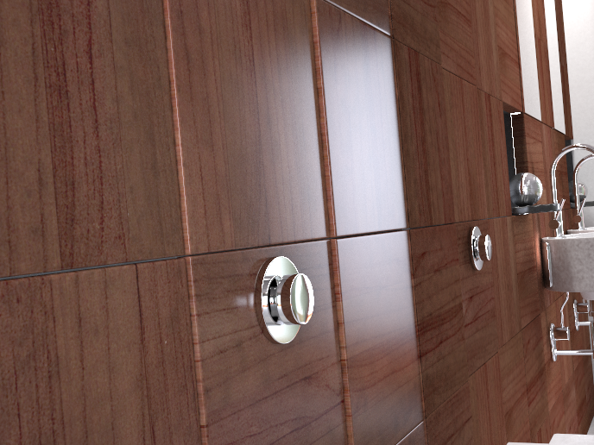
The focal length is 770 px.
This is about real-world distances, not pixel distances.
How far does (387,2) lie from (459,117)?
0.74 ft

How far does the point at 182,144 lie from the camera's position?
72cm

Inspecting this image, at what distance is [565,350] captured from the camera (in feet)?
3.78

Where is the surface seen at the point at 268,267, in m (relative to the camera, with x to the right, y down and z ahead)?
(-0.03, 0.05, 0.83)

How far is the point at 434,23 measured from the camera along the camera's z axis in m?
1.23

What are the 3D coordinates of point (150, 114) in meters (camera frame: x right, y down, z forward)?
(-0.13, -0.10, 0.69)

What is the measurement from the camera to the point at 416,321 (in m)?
1.26

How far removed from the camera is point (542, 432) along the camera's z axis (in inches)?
46.1

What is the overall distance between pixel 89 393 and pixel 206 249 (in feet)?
0.65

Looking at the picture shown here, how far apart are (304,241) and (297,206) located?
45 millimetres

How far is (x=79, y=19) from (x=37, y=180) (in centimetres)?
14

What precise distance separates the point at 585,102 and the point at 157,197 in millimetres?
725

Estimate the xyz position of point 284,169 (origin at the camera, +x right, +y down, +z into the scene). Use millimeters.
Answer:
(-14, -62, 899)

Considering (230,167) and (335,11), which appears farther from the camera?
(335,11)

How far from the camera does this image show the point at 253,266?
0.82 m

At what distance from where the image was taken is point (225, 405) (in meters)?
0.75

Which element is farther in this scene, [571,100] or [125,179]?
[571,100]

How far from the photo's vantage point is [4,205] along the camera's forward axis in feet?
1.76

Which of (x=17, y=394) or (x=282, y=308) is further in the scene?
(x=282, y=308)

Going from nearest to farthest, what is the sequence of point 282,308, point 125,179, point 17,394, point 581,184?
point 17,394
point 125,179
point 282,308
point 581,184

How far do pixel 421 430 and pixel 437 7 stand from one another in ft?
2.26

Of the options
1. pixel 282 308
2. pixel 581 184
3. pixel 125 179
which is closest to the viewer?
pixel 125 179

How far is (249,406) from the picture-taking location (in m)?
0.79
